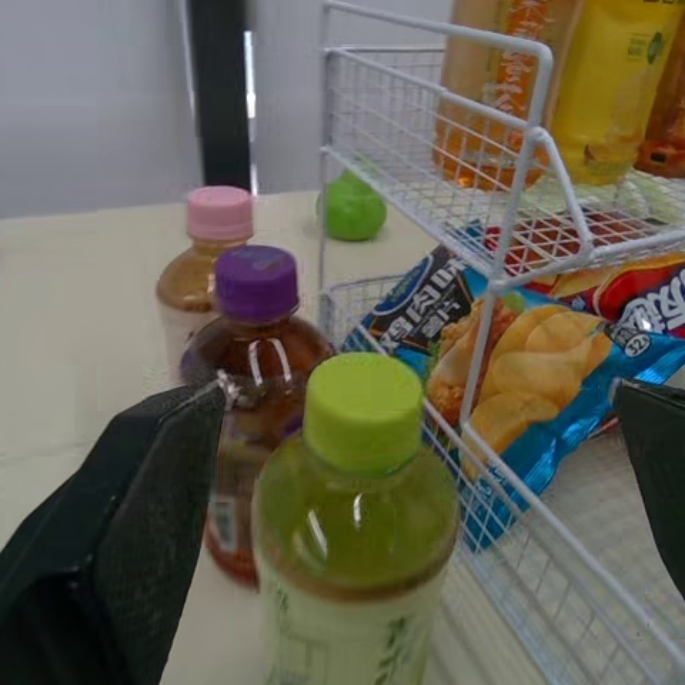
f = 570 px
> Reading the scene right to left like a line of text, which comes first, the cap near 363,406 or the yellow bottle near 622,36?
the yellow bottle
> If I put my fingers on the right side of the yellow bottle near 622,36, from the camera's view, are they between the yellow bottle near 622,36 and the cap near 363,406?
no
> In image coordinates where y increases downward, which object has the bigger y value: the yellow bottle near 622,36 or the green-capped bottle near 357,507?
the green-capped bottle
